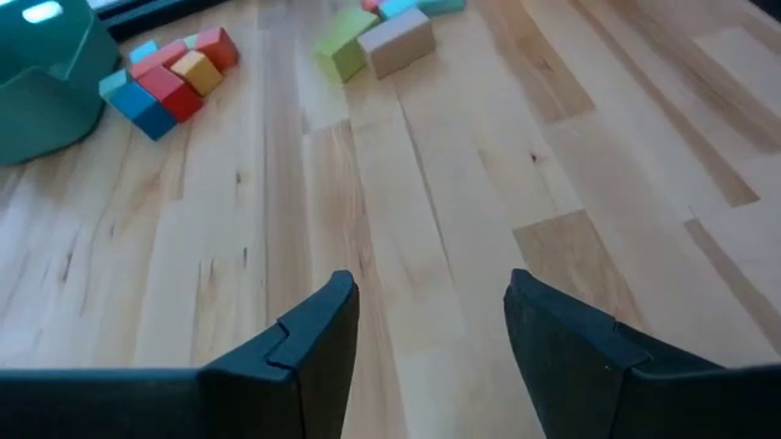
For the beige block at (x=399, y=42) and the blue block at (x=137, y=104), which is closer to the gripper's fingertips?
beige block

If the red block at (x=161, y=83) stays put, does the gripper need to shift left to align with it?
yes

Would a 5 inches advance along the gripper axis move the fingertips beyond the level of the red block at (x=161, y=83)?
no

